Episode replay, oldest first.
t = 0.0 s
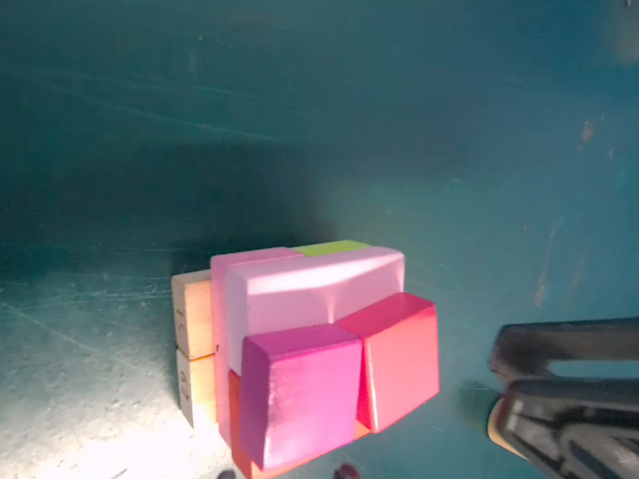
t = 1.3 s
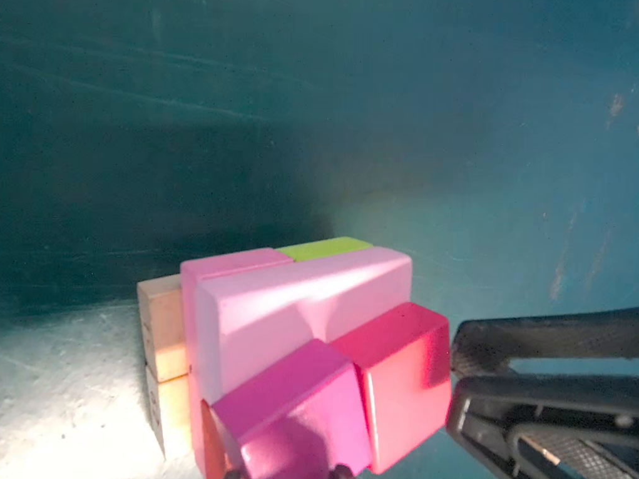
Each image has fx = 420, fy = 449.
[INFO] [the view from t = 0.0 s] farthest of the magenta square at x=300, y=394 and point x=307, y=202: point x=307, y=202
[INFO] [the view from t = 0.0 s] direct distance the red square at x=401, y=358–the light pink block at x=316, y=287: 0.033 m
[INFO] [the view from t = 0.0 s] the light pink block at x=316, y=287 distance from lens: 0.126 m
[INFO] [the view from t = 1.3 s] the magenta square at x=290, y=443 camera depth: 0.091 m
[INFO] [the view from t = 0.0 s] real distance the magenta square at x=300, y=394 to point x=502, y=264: 0.192 m
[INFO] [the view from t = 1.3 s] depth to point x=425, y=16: 0.167 m
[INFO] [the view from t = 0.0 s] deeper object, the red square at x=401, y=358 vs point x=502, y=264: point x=502, y=264
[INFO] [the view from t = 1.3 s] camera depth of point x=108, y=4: 0.103 m
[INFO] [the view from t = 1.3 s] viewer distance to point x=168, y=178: 0.120 m
